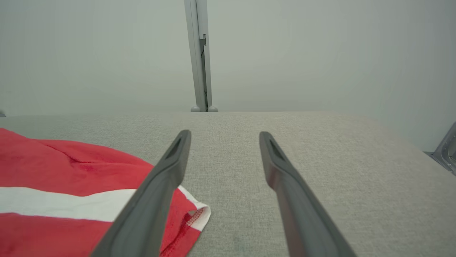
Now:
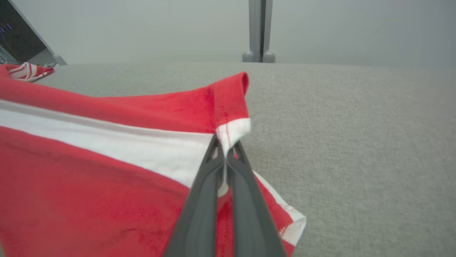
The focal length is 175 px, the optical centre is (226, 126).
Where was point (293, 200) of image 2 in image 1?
[204, 199]
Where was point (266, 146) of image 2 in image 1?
[189, 165]
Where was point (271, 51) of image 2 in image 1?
[214, 106]
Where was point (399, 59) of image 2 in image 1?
[309, 109]
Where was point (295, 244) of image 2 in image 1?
[201, 230]
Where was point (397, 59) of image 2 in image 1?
[308, 109]
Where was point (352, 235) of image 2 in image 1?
[246, 217]
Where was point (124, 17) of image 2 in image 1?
[81, 77]
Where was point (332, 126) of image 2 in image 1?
[241, 148]
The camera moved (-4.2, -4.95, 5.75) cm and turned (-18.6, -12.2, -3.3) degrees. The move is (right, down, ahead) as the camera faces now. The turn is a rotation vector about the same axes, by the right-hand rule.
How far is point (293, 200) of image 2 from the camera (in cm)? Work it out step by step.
In image 1: (204, 199)
Lens distortion: small
Without the rotation = (204, 199) rotated by (18.6, 12.2, 3.3) degrees = (240, 138)
Parallax in y = 138 - 200 = -62 px
Pixels from centre = 138 - 126 = 12 px
Depth = (focal length * move down - pixels from centre * move ahead) / parallax = (175 * (-4.95) - 12 * 5.75) / (-62) = (-866.25 - 69) / (-62) = -935.25 / (-62) = 15.1 cm
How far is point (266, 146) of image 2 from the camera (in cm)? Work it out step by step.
In image 1: (189, 165)
Lens distortion: small
Without the rotation = (189, 165) rotated by (18.6, 12.2, 3.3) degrees = (227, 106)
Parallax in y = 106 - 146 = -40 px
Pixels from centre = 106 - 126 = -20 px
Depth = (focal length * move down - pixels from centre * move ahead) / parallax = (175 * (-4.95) - (-20) * 5.75) / (-40) = (-866.25 - (-115)) / (-40) = -751.25 / (-40) = 18.8 cm
